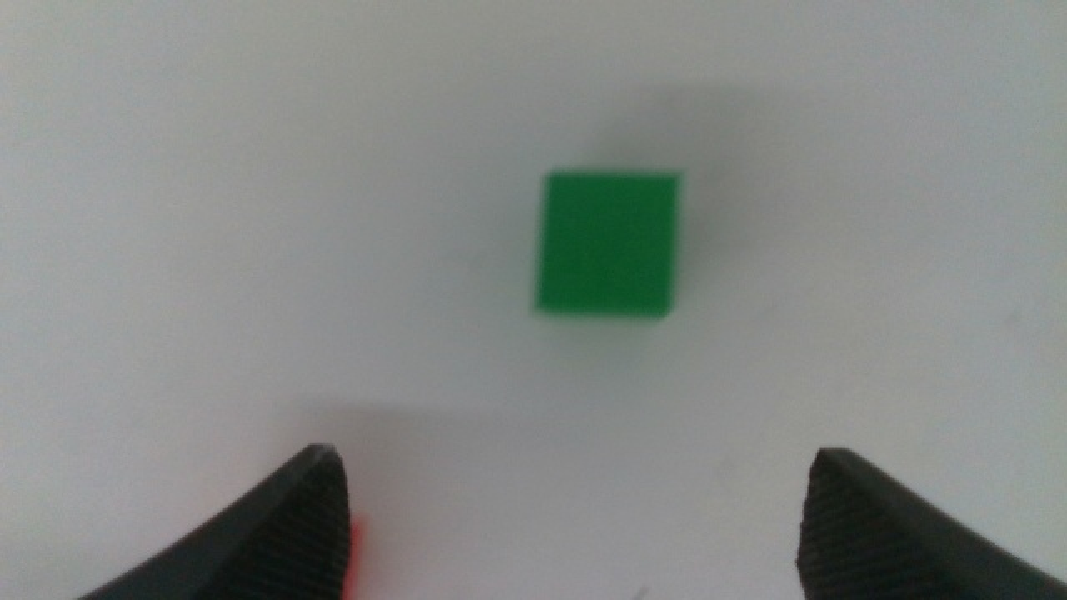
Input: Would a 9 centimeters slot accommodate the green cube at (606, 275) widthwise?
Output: yep
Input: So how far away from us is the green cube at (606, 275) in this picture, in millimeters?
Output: Its depth is about 268 millimeters.
